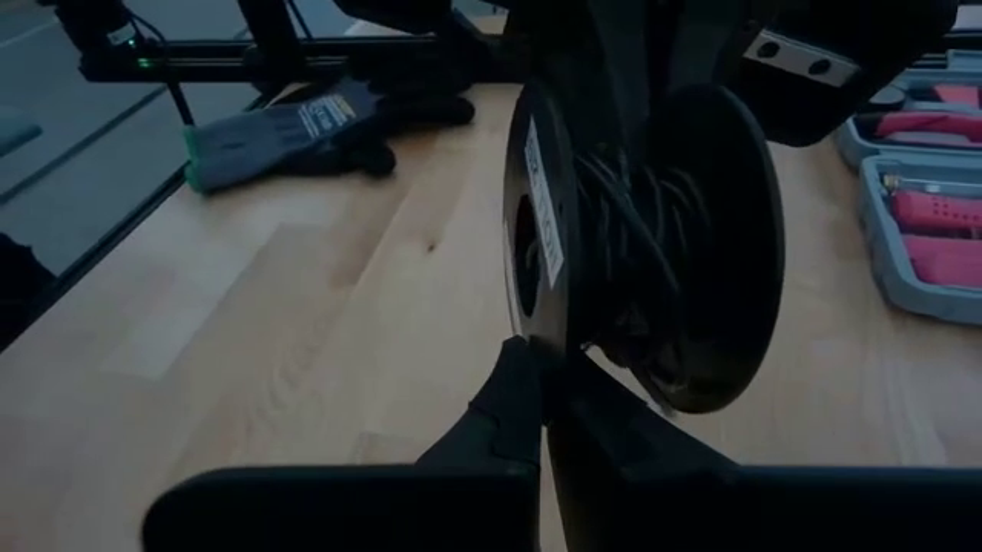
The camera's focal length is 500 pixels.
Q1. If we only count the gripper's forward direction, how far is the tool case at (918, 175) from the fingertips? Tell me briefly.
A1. Still 21.8 cm.

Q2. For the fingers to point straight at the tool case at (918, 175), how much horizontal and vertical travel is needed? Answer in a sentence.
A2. The move is 25.5 cm to the right and 0.6 cm up.

